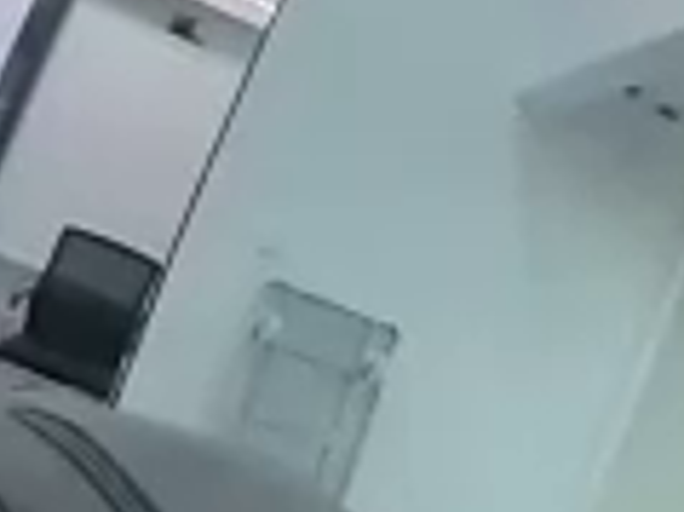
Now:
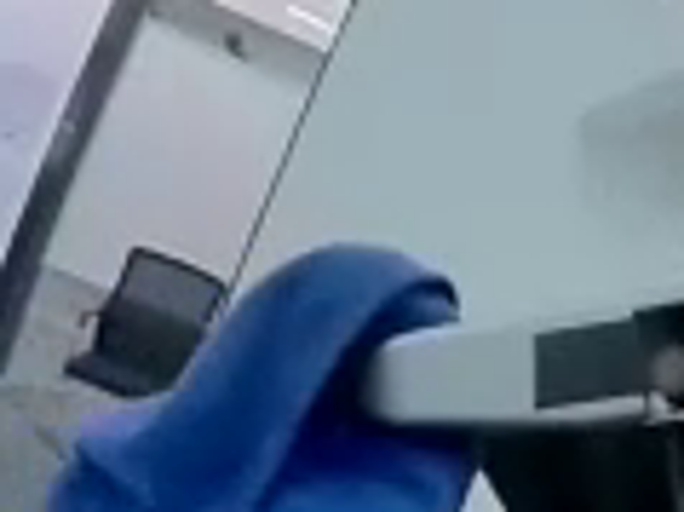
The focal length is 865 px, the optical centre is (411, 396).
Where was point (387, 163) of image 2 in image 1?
[322, 145]
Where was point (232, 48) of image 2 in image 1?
[169, 25]
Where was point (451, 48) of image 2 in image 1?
[388, 28]
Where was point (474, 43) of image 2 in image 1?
[413, 22]
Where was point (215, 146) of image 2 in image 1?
[149, 124]
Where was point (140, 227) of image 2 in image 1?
[72, 206]
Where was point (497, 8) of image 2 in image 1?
out of view
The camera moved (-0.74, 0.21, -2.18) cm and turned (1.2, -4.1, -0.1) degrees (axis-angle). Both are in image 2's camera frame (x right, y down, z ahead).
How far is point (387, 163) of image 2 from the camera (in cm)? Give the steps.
In image 1: (322, 145)
Lens distortion: small
With the camera's turn undone = (322, 145) rotated by (-1.2, 4.1, 0.1) degrees = (385, 166)
Parallax in y = 166 - 163 = 3 px, too small to triangulate
Estimated depth: about 382.3 cm
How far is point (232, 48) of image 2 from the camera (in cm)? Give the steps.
In image 1: (169, 25)
Lens distortion: too large to triangulate
Estimated depth: about 391.1 cm
